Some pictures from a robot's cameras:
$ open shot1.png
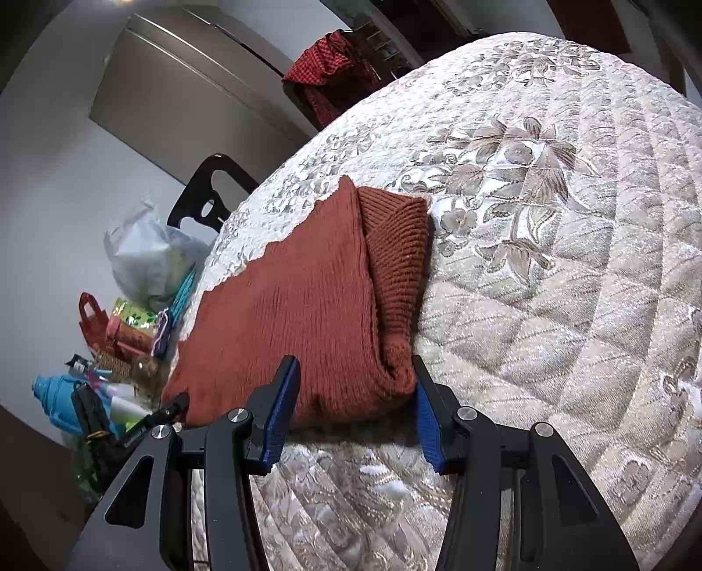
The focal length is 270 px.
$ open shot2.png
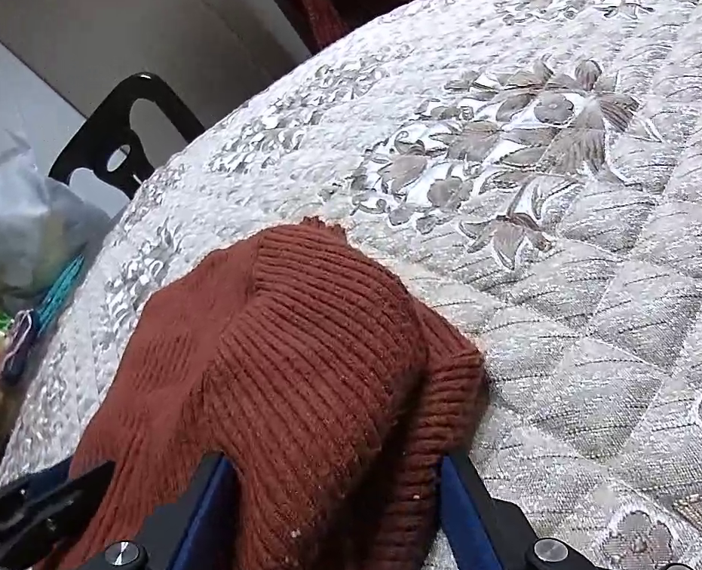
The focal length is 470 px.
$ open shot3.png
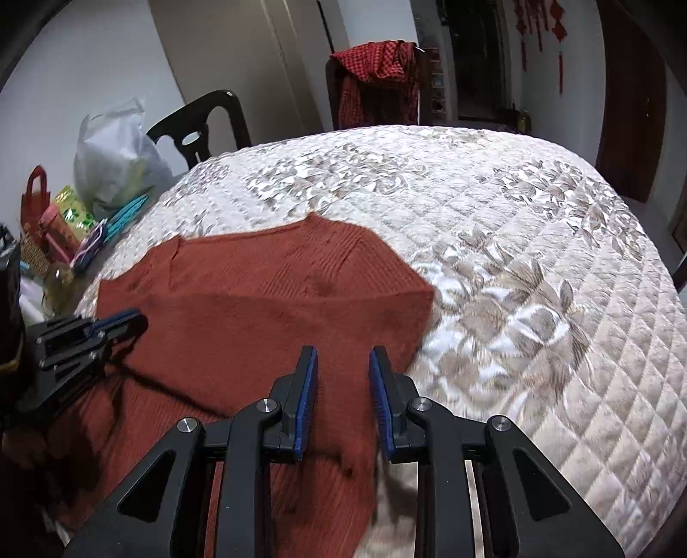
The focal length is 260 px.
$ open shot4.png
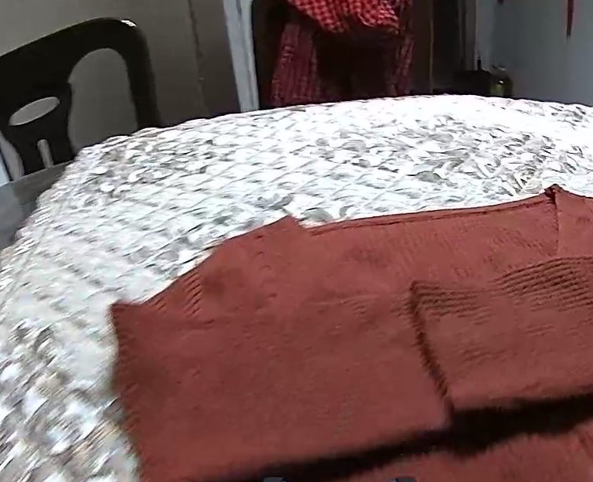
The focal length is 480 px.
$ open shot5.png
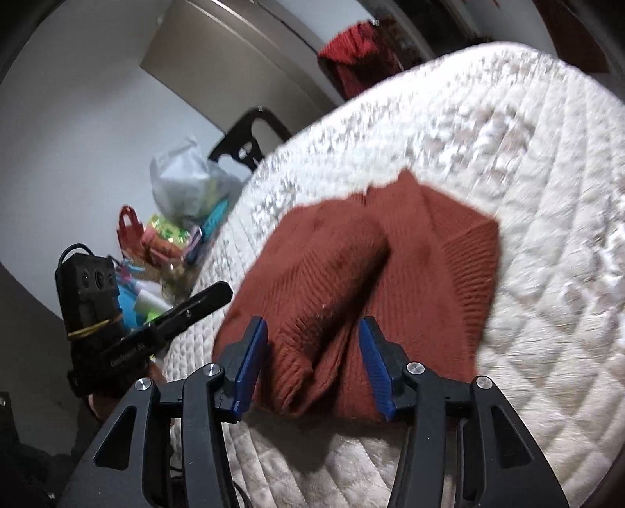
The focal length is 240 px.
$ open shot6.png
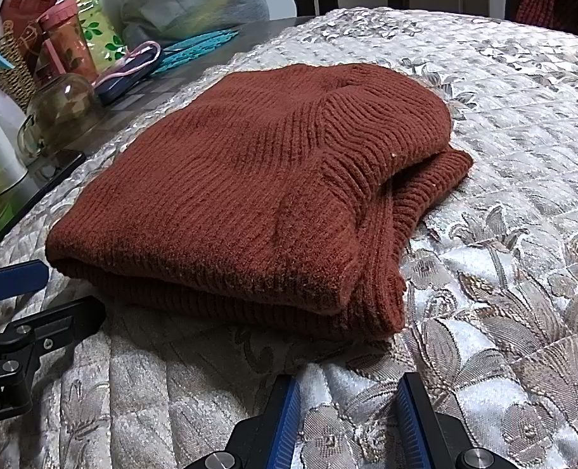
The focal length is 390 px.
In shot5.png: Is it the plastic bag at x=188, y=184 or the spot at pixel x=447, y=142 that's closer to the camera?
the spot at pixel x=447, y=142

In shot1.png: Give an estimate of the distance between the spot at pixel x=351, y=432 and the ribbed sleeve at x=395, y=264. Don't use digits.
nine centimetres

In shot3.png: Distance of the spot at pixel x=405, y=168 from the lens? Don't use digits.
twenty-nine centimetres

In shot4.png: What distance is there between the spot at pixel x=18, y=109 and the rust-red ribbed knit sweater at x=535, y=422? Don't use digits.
eighty centimetres

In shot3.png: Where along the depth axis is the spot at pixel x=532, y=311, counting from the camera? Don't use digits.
fourteen centimetres

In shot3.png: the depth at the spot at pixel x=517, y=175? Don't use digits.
twenty-four centimetres

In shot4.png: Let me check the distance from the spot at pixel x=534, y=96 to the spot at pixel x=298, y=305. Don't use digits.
three hundred eleven centimetres

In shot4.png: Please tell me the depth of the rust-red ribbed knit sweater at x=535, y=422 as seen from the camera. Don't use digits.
fifteen centimetres

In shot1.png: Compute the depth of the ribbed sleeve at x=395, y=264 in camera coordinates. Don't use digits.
fourteen centimetres

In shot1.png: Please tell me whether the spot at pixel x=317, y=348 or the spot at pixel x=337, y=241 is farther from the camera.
the spot at pixel x=337, y=241

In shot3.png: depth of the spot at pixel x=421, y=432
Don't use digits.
seven centimetres

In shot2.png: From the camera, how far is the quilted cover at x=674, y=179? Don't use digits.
thirteen centimetres

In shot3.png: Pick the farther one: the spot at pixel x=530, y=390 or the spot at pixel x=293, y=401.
the spot at pixel x=530, y=390

